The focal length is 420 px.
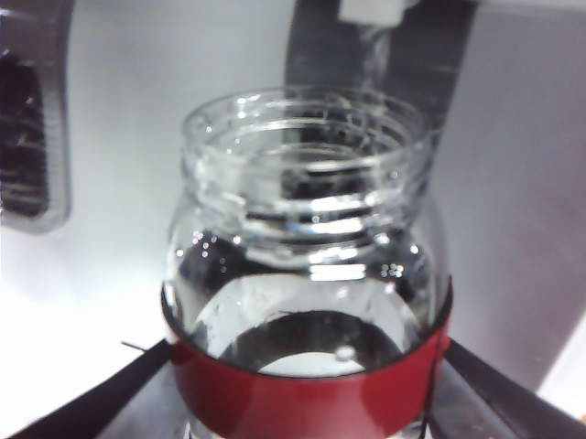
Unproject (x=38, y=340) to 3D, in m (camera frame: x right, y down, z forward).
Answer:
(-0.137, 0.065, 0.221)

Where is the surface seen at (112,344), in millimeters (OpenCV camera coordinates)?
(-97, 65, 217)

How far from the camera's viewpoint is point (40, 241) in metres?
0.187

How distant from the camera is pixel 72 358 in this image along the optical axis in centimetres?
22.9

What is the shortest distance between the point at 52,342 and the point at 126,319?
5.8 centimetres

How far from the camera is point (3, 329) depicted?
0.205 metres

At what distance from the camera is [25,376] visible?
0.217 meters

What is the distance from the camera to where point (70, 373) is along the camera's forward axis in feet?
0.728

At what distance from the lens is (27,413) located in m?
0.200

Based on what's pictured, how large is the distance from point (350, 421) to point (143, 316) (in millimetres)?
152

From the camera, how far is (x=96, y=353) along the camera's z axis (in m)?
0.225

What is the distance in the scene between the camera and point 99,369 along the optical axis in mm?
226
